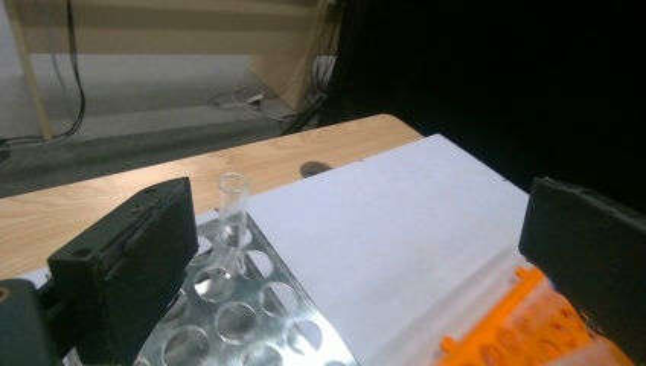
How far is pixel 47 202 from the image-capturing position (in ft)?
0.932

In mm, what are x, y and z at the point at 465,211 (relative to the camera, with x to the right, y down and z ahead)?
(173, 34, 400)

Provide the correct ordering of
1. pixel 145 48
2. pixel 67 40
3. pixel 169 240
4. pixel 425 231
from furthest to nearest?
pixel 145 48, pixel 67 40, pixel 425 231, pixel 169 240

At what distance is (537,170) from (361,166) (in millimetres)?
842

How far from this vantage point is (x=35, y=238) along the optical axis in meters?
0.256

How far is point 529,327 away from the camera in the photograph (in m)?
0.228

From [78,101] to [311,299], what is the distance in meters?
1.479

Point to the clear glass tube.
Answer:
(230, 212)

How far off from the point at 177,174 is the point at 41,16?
1.105 m

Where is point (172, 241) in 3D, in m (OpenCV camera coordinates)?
(-0.035, 0.014, 0.078)

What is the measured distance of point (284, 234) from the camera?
299mm

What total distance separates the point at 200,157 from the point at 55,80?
4.023 ft

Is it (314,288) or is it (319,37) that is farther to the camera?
(319,37)

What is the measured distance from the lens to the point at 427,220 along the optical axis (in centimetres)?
36.8

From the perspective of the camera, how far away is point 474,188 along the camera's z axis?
0.446 metres

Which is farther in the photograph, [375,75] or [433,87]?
[375,75]

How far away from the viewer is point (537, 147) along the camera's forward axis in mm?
990

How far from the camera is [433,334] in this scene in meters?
0.260
